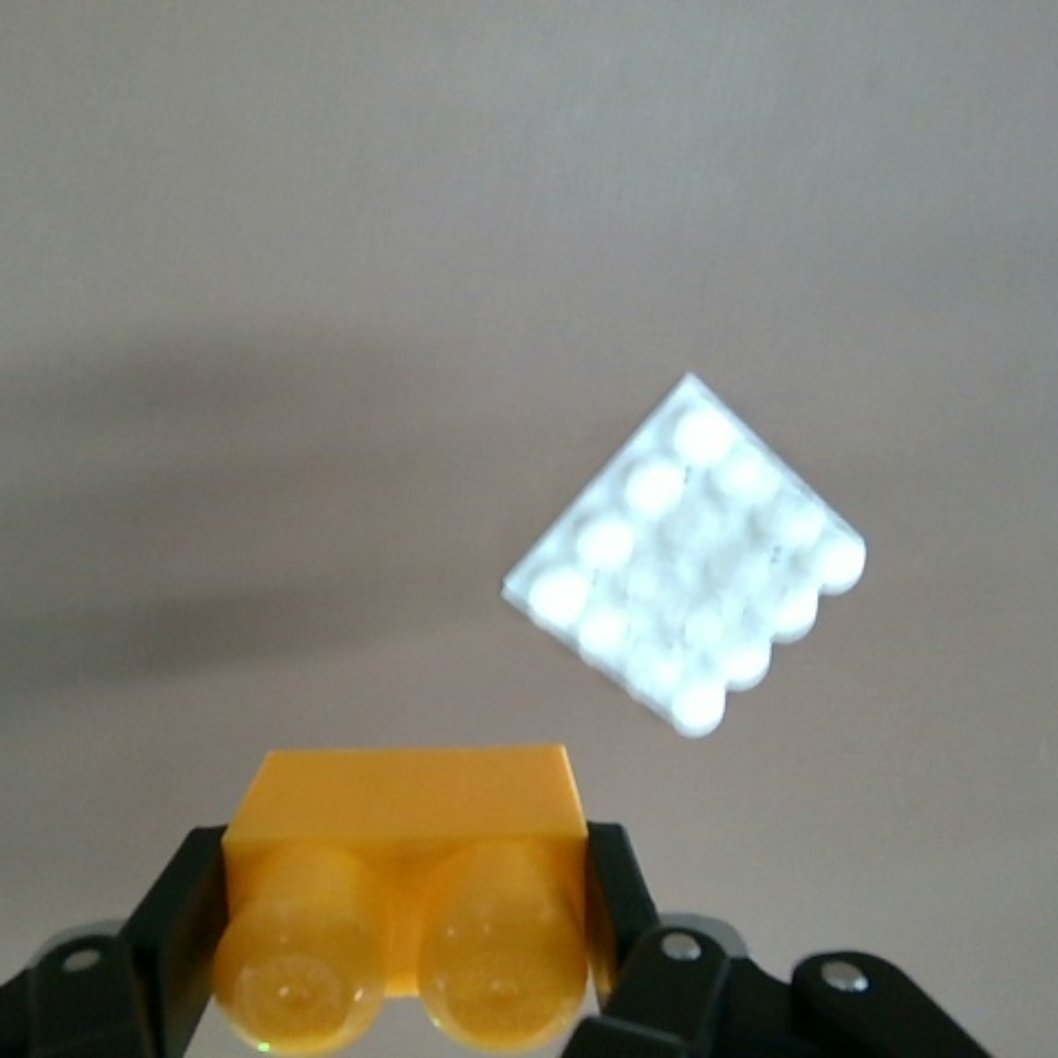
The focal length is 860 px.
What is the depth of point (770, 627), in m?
0.420
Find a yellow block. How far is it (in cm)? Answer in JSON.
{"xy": [404, 799], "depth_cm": 15.5}
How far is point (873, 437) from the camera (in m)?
0.400
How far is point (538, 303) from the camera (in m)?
0.360
